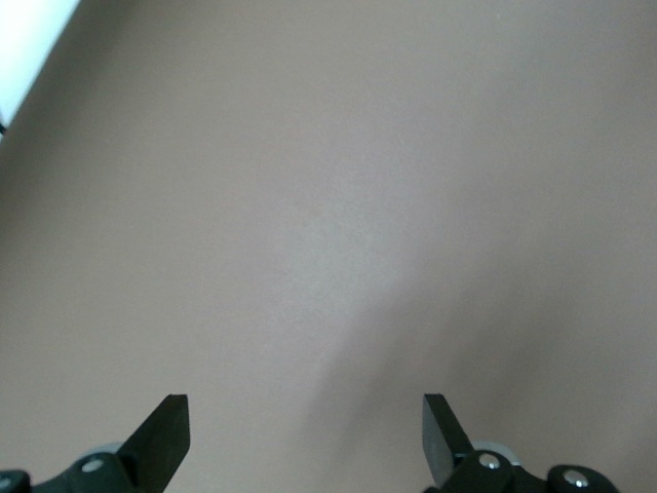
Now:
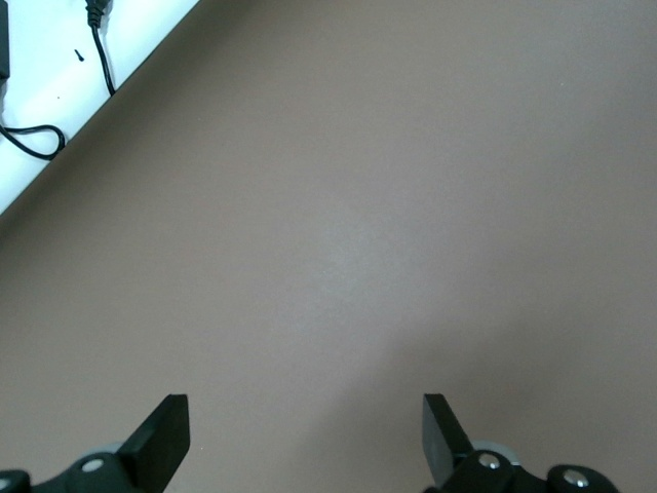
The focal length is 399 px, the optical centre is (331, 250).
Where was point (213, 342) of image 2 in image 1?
[175, 384]
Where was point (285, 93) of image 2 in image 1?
[194, 90]
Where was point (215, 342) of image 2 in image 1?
[177, 384]
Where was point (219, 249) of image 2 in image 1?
[158, 280]
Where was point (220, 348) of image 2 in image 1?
[184, 389]
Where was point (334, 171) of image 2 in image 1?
[265, 165]
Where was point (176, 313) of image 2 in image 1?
[127, 361]
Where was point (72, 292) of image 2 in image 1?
[7, 363]
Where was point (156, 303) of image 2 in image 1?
[103, 355]
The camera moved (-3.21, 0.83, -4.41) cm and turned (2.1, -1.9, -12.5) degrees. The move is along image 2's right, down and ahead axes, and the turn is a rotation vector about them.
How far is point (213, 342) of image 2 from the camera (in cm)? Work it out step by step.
Same point in image 1: (175, 384)
Lens distortion: small
Corrected for the turn = (175, 384) rotated by (-2.1, 1.9, 12.5) degrees = (162, 363)
Parallax in x = 162 − 213 = -51 px
Pixels from centre = 162 − 331 = -169 px
Depth = (focal length × move right − pixels from centre × move ahead) / parallax = (399 × (-3.21) − (-169) × (-4.41)) / (-51) = (-1280.79 − 745.29) / (-51) = -2026.08 / (-51) = 39.7 cm
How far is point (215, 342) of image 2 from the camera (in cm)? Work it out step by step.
Same point in image 1: (177, 384)
Lens distortion: small
Corrected for the turn = (177, 384) rotated by (-2.1, 1.9, 12.5) degrees = (164, 363)
Parallax in x = 164 − 215 = -51 px
Pixels from centre = 164 − 331 = -167 px
Depth = (focal length × move right − pixels from centre × move ahead) / parallax = (399 × (-3.21) − (-167) × (-4.41)) / (-51) = (-1280.79 − 736.47) / (-51) = -2017.26 / (-51) = 39.6 cm
